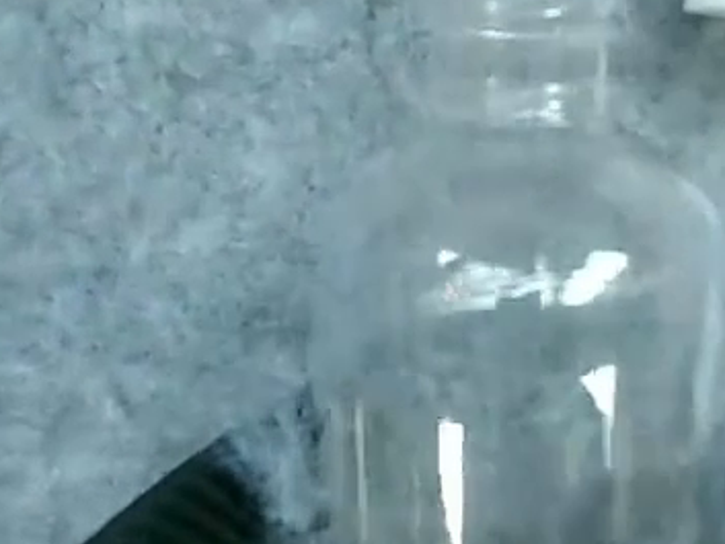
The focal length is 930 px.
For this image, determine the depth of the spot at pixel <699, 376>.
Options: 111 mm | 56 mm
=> 111 mm
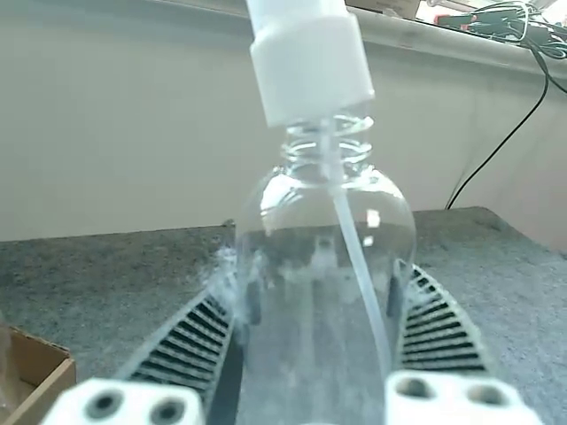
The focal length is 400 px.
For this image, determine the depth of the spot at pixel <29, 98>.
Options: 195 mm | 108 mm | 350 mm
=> 350 mm
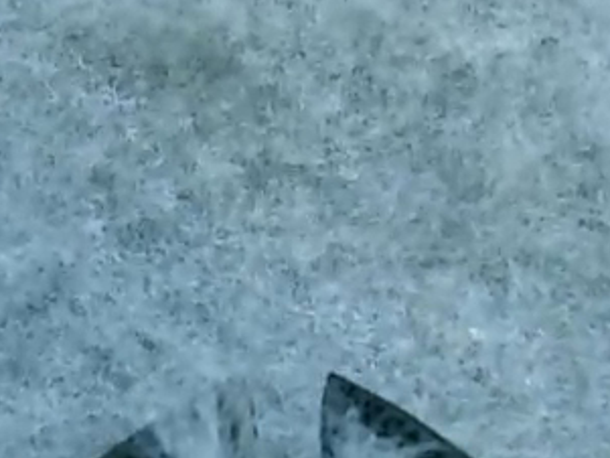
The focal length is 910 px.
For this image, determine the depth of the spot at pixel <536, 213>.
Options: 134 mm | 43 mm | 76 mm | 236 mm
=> 134 mm
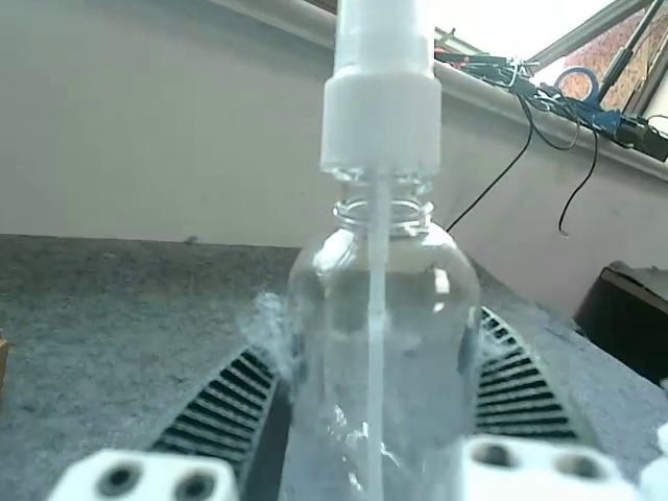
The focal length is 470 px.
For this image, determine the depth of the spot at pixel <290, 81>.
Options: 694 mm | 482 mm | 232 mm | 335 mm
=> 482 mm
